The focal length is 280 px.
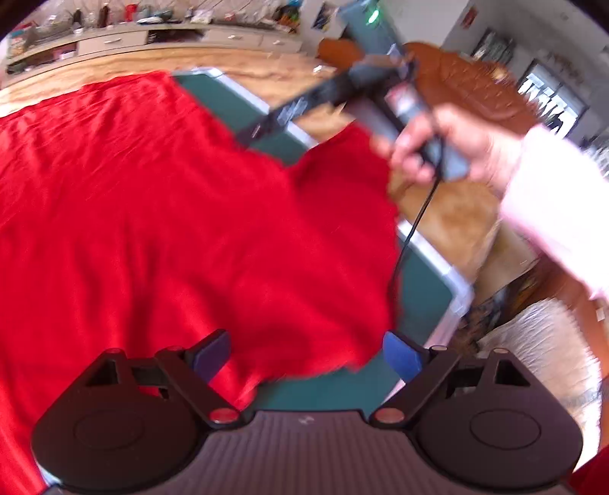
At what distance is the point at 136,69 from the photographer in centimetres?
41.3

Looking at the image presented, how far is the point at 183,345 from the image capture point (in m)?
0.168

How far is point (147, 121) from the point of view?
0.289 m

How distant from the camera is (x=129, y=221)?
202mm

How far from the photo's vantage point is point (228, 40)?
156.8 centimetres

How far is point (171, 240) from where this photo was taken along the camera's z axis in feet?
0.685

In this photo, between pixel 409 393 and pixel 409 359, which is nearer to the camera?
pixel 409 393

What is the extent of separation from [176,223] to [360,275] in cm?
17.1

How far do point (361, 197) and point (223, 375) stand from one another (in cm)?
25.8

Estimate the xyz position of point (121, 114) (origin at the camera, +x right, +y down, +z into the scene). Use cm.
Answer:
(-25.2, -20.3, 28.0)

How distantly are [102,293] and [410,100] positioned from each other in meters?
0.293

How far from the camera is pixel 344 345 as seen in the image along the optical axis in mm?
206

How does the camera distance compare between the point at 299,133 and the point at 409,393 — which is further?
the point at 299,133

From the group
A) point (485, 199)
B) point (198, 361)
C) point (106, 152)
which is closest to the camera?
point (198, 361)

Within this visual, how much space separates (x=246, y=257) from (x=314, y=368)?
10.2cm

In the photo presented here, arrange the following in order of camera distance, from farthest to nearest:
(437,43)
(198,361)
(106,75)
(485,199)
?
(437,43), (485,199), (106,75), (198,361)

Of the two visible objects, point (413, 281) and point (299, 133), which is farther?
point (299, 133)

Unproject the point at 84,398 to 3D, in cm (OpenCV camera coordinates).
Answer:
(-6.0, 3.6, 5.2)

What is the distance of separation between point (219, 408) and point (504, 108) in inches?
66.66

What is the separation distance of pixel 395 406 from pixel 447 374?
2.5cm

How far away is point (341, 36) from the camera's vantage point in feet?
7.896

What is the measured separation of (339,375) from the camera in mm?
197

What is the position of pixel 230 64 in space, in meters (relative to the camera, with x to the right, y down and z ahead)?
(-0.194, -0.499, 0.554)
